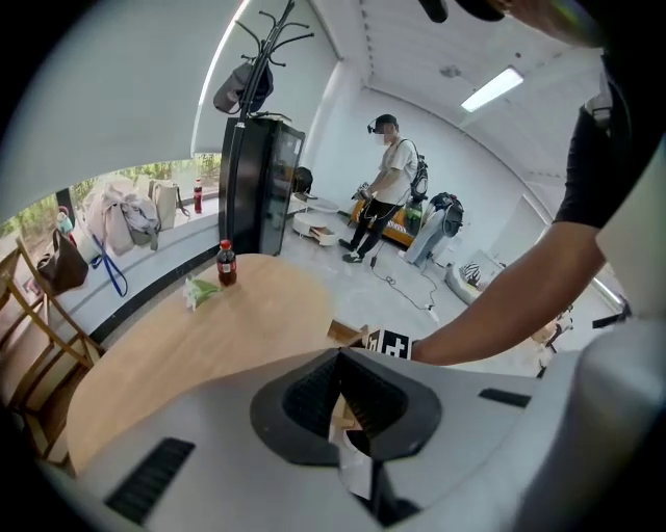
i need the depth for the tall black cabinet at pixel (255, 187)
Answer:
86.5 centimeters
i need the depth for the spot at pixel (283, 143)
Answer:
78.2 centimeters
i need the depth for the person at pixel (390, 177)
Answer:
127.1 centimeters
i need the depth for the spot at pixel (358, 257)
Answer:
183.4 centimeters
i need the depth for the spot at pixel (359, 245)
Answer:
209.2 centimeters
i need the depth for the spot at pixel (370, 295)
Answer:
147.0 centimeters
